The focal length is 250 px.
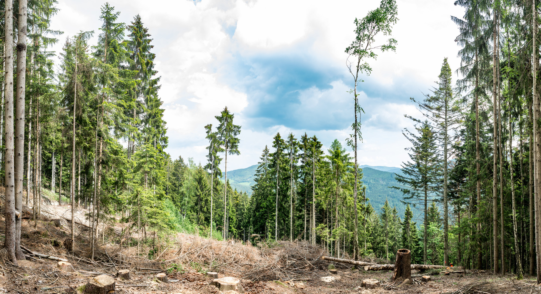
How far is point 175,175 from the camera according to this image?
43.5m

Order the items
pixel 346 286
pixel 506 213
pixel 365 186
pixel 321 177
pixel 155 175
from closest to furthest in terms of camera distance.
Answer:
pixel 346 286 → pixel 506 213 → pixel 155 175 → pixel 321 177 → pixel 365 186

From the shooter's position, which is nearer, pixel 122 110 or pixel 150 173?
pixel 122 110

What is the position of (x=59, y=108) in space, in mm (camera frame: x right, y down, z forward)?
(-8707, -1592, 10508)

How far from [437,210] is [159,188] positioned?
46.1 m

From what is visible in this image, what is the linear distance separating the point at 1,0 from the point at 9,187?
1290 cm

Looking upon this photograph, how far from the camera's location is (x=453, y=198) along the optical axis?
71.5 feet

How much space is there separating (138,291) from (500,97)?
1853 cm

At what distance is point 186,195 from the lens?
36.9 metres

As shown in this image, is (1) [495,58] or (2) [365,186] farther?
(2) [365,186]

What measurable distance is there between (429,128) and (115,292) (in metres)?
26.4

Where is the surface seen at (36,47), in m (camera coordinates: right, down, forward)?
(-15.33, -6.54, 16.67)

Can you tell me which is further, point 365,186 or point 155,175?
point 365,186

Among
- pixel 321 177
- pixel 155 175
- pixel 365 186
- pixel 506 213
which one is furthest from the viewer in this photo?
pixel 365 186

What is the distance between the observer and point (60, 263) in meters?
7.56

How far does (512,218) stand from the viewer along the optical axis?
1314cm

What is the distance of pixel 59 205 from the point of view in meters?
19.5

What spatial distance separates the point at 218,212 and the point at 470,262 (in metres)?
29.2

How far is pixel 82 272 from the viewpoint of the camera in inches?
312

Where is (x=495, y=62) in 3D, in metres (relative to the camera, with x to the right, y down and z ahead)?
(10.60, -3.99, 11.96)

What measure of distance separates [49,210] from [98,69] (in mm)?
11441

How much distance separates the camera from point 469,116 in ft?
53.1

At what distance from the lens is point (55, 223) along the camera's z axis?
13.0 m
